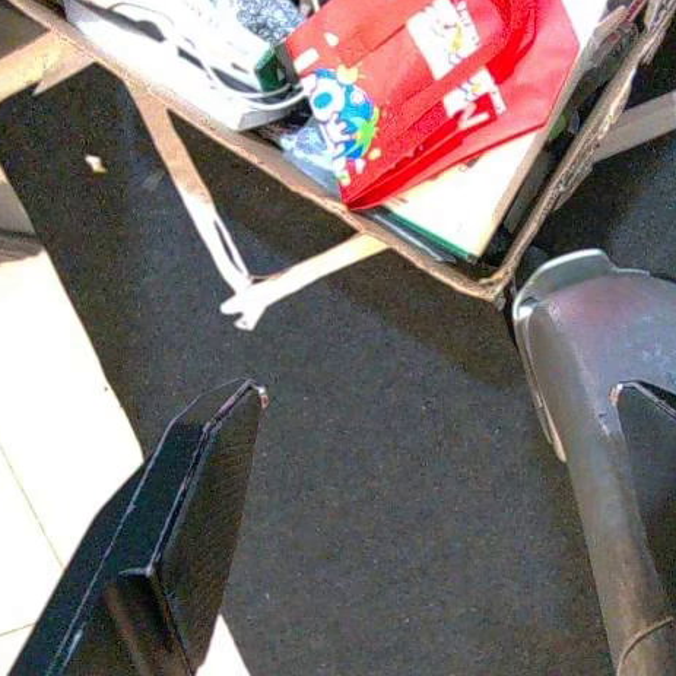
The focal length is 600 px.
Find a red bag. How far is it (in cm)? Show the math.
Pixel: (424, 70)
Edges: (313, 112), (563, 10)
Size in pixels = sqrt((563 - 313)^2 + (112 - 10)^2) = 270 px
Real size: about 19.7 cm
Depth = focal length * real size / size in pixels = 600 * 19.7 / 270 = 43.8 cm
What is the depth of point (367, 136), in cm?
45.0
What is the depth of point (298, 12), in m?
0.47
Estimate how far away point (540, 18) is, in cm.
40.3
